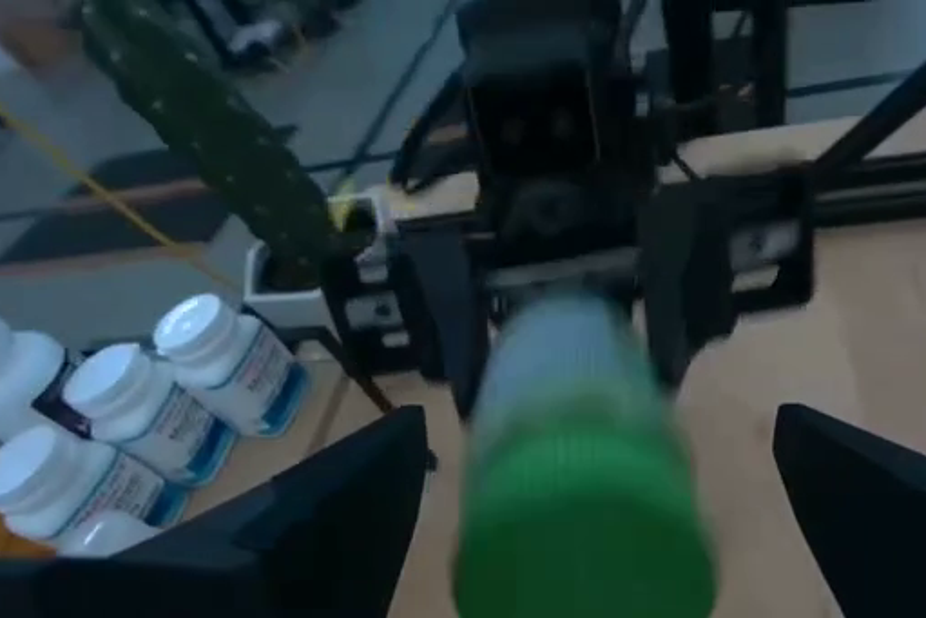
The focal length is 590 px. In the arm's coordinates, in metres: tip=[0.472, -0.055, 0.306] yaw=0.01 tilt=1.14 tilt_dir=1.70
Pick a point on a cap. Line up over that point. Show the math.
Cap: at (582, 533)
Going straight down, the gripper lands: below the picture
Error right in the picture ≈ -0.001 m
Error up in the picture ≈ -0.026 m, ignoring height (the point only appears above the landing spot because of the viewpoint)
Picture right, in the arm's axes = (cos(yaw), sin(yaw)) = (cos(0.01), sin(0.01)) = (1.000, 0.010)
Picture up, in the arm's axes = (-sin(yaw), cos(yaw)) = (-0.010, 1.000)
Move = error right × picture right + error up × picture up = -0.001 × (1.000, 0.010) + (-0.026) × (-0.010, 1.000) = (-0.001, -0.026) m
Target = tip + move = (0.472, -0.055) + (-0.001, -0.026) = (0.471, -0.081) m
Distance to move = √((-0.001)² + (-0.026)²) = 0.026 m
Lined up before moving (within 0.02 m)? 0.026 ≥ 0.02, so no
